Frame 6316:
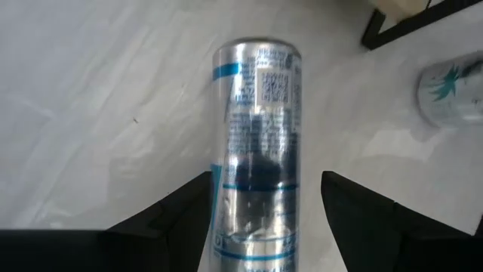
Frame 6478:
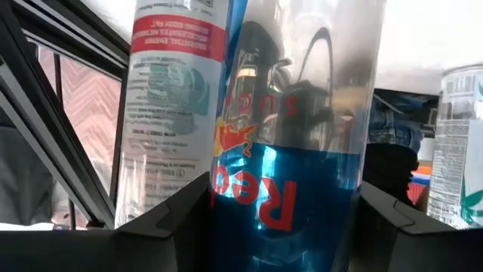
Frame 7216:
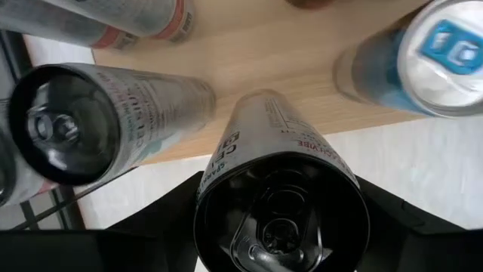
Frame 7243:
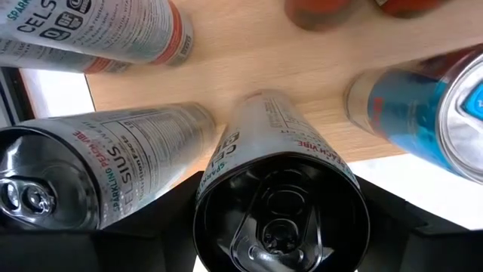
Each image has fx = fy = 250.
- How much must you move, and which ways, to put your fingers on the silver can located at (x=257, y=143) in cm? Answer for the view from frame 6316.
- left by 0.4 cm, up by 1.4 cm, forward by 1.1 cm
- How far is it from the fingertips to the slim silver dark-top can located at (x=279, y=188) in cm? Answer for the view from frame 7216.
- 3.5 cm
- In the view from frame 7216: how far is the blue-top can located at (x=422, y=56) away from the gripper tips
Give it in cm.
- 8.7 cm
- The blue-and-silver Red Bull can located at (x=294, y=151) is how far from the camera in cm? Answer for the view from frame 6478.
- 6.3 cm
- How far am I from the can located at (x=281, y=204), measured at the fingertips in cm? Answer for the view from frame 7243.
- 3.4 cm
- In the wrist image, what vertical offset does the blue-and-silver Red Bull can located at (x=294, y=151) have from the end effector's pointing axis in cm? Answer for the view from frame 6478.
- up by 3.1 cm
